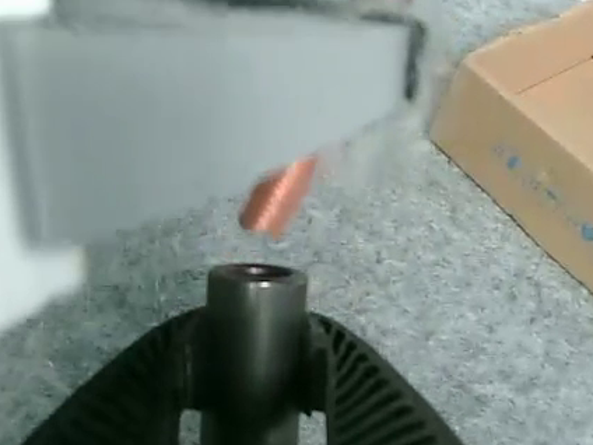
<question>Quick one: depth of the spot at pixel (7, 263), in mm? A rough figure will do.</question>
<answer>approximately 66 millimetres</answer>
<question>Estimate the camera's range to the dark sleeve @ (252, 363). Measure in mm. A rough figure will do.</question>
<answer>approximately 113 millimetres</answer>
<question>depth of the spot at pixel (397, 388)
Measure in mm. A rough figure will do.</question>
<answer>approximately 103 millimetres</answer>
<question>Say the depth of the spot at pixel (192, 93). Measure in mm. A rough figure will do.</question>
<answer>approximately 69 millimetres</answer>
